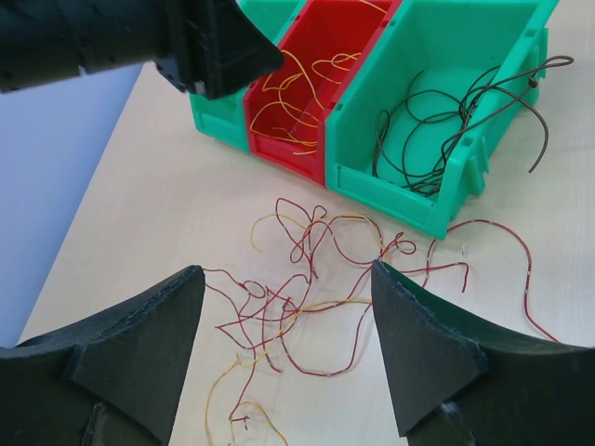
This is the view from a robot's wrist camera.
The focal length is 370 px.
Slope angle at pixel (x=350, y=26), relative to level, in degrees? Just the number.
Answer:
83
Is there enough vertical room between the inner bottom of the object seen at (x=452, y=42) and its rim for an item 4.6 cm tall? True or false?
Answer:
true
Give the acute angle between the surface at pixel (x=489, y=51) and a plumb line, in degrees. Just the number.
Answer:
6
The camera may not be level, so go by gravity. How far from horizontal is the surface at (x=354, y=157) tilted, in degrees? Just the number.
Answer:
89
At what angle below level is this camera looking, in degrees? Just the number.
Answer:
51
